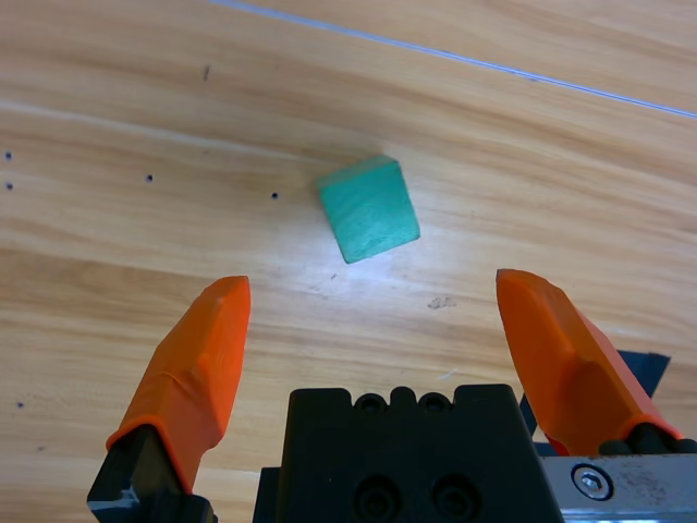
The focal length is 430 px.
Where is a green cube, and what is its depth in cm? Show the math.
Location: (364, 196)
Edges: (330, 222), (408, 193)
Size in the image = sqrt((408 - 330)^2 + (222 - 193)^2) = 83 px
Actual size: about 3.9 cm
Distance from the camera = focal length * actual size / size in the image = 430 * 3.9 / 83 = 20.2 cm
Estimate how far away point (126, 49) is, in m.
0.209
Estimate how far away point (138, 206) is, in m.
0.233
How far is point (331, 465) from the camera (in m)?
0.067
